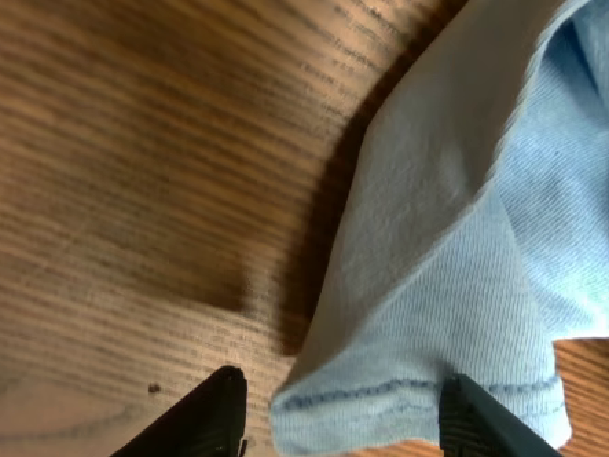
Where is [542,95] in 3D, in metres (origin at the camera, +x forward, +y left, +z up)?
(0.091, -0.051, 0.028)

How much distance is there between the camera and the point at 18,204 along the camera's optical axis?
0.102 metres

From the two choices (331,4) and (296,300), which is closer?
(331,4)

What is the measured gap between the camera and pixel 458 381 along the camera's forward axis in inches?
3.27

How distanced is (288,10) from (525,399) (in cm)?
9.3

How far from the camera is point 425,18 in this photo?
0.314 ft

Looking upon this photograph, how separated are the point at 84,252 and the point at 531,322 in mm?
99

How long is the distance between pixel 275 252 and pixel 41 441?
0.258 ft

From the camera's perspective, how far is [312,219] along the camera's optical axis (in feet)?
0.354

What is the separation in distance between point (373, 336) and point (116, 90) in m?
0.074

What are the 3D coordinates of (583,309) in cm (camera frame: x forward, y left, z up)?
(9.4, -6.3, -1.8)

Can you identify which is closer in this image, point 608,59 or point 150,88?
point 608,59

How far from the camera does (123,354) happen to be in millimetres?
115

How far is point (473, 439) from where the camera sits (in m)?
0.071

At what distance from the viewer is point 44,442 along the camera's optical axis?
12.1cm

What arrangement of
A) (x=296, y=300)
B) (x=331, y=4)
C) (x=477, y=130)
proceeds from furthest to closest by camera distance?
(x=296, y=300), (x=331, y=4), (x=477, y=130)

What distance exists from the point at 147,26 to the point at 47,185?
4.0 centimetres

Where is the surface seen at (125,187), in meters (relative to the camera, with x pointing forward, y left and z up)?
(0.102, 0.039, 0.009)

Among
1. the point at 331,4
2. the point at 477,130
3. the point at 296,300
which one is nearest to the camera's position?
the point at 477,130

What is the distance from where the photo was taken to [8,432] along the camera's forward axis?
119 millimetres

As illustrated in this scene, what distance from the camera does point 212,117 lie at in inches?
3.89

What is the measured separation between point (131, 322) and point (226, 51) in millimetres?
67

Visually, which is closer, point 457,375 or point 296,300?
point 457,375
